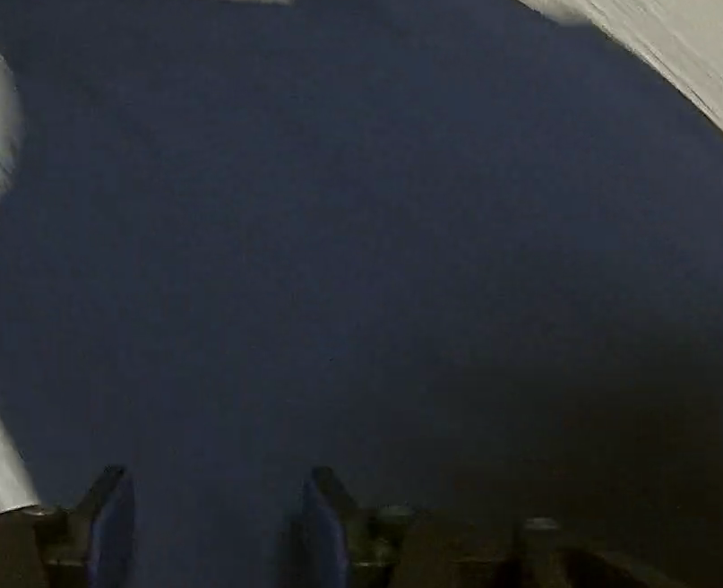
what is distance of the surface at x=197, y=338 to the camera
I need it in centimeters. Answer in a sentence.
The z-distance from the camera to the surface at x=197, y=338 is 21.4 cm.

What's the depth of the surface at x=4, y=358 in this frame? I need it in centimeters. Answer in a sentence.
The distance from the camera to the surface at x=4, y=358 comes out to 19.7 cm.

How far is the surface at x=559, y=23 from the surface at x=197, y=338? I need it in centimeters. Answer in a sentence.
A straight line from the surface at x=559, y=23 to the surface at x=197, y=338 would be 28.0 cm long.

Need depth of the surface at x=77, y=182 from the camera. I need it in centimeters. Answer in a sentence.
The range from the camera to the surface at x=77, y=182 is 23.3 cm.

camera to the surface at x=559, y=23 distance pls
I need it in centimeters. Answer in a sentence.
The range from the camera to the surface at x=559, y=23 is 35.8 cm.

Work out how far the surface at x=88, y=547 is from the camera's viewpoint. I need it in centimeters. Answer in a sentence.
Along the camera's viewing axis, the surface at x=88, y=547 is 9.1 cm out.

What's the range from the camera to the surface at x=537, y=22? I need it in centimeters. Answer in a sentence.
The surface at x=537, y=22 is at a depth of 35.2 cm.

